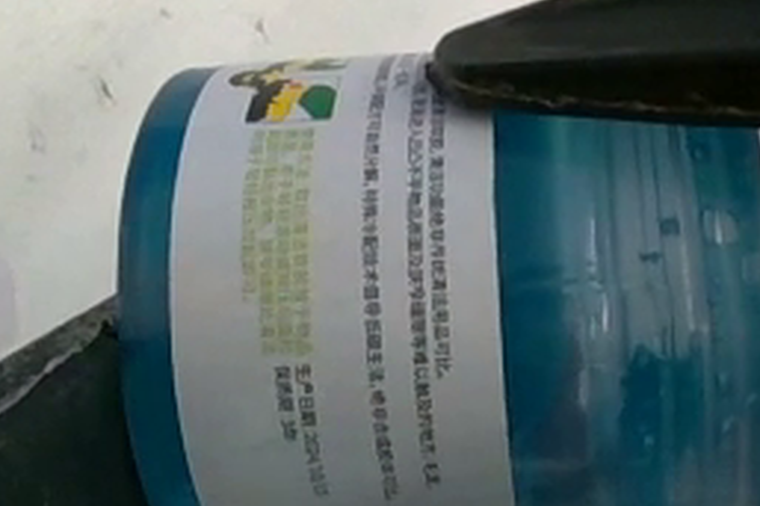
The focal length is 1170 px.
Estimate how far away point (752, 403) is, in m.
0.123
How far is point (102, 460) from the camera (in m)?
0.119
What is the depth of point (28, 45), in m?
0.268
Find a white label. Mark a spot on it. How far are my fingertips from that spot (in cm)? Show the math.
Where the fingertips would meet: pixel (462, 317), depth ~ 14.9 cm
White label: pixel (332, 205), depth ~ 12.5 cm
Ahead = object depth - fingertip depth = 12.5 - 14.9 = -2.4 cm
Right of the fingertips ~ -1.3 cm
Down from the fingertips ~ -1.5 cm
Straight-line distance = sqrt(ahead**2 + right**2 + down**2) = sqrt((-2.4)**2 + (-1.3)**2 + (-1.5)**2) = 3.1 cm
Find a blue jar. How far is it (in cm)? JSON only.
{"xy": [628, 247], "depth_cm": 12.2}
